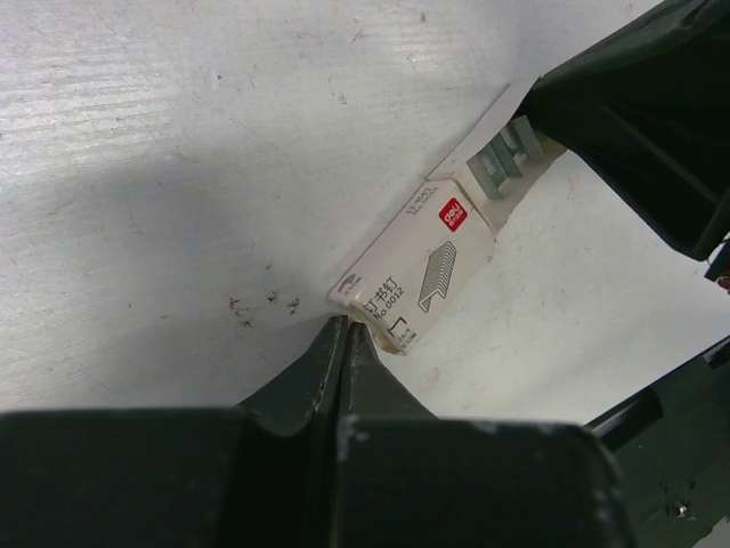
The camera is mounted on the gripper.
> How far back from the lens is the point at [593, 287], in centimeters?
Around 21.2 cm
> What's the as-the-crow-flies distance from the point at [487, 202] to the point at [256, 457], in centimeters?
Around 13.5 cm
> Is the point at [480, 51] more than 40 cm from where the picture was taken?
No
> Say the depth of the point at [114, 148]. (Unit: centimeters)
Around 11.2 cm
